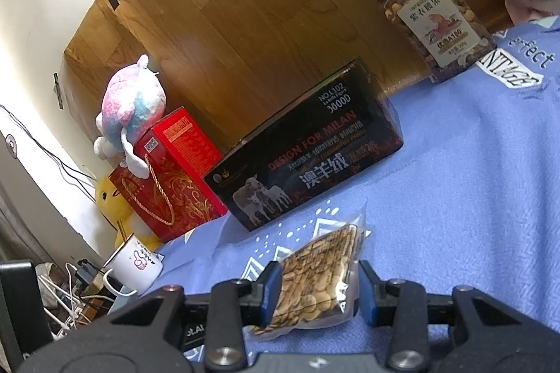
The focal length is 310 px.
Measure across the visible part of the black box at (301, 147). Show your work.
Actual size ≈ 8.7 cm
Edge pixels: (278, 112), (327, 188)
Apparent size = √((327 - 278)² + (188 - 112)²) = 90 px
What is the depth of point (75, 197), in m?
0.688
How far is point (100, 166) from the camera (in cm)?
69.4
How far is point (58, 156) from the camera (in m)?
0.668
